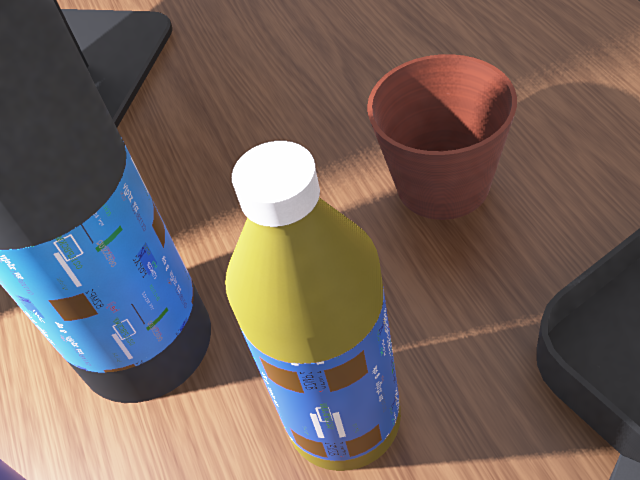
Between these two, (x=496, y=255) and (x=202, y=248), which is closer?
(x=496, y=255)

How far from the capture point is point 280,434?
0.421 m

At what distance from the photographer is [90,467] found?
1.396ft

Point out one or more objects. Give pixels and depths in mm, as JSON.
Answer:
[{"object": "bottle", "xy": [313, 311], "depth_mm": 286}]

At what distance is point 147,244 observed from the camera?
0.375m

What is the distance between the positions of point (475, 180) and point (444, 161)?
37mm

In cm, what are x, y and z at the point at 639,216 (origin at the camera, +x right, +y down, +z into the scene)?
(20.7, -1.5, 47.7)

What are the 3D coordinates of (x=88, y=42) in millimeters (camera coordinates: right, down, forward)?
(-211, -180, 673)

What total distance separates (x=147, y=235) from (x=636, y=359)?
277 millimetres

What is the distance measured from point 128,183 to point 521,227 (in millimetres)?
262

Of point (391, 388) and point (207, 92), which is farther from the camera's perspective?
point (207, 92)

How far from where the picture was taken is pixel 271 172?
264mm

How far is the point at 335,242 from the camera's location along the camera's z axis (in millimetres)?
284

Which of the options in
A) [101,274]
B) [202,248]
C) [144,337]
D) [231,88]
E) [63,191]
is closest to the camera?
[63,191]

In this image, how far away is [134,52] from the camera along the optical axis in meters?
0.652

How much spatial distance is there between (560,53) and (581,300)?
23.9cm

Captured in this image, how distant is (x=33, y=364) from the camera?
0.475m

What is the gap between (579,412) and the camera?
0.398 meters
